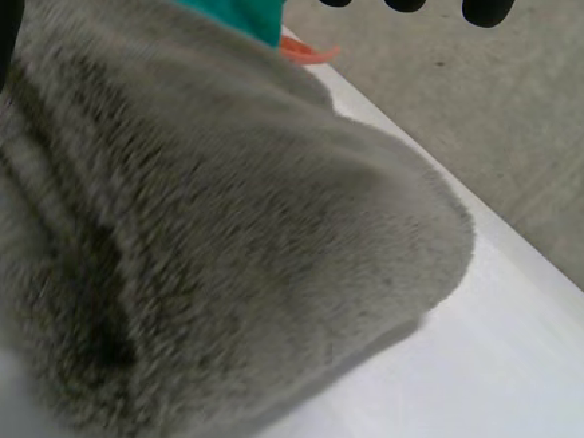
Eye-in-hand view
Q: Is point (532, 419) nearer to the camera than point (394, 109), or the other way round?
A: Point (532, 419)
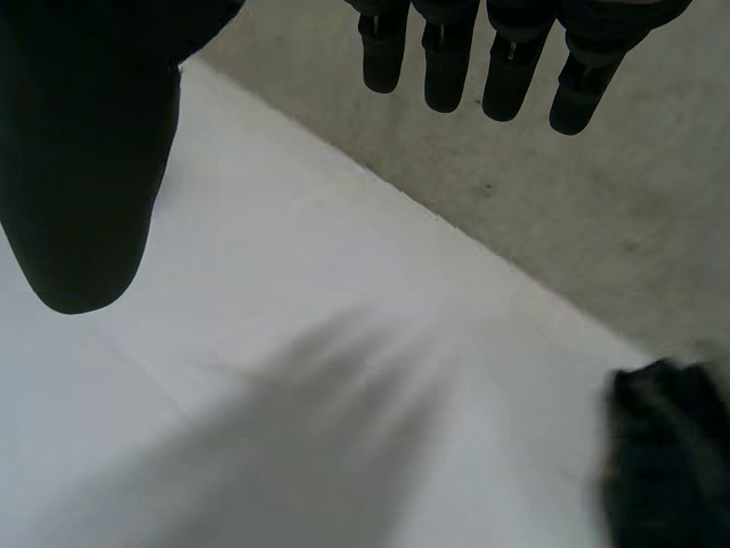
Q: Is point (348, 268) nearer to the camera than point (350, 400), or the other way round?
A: Point (350, 400)
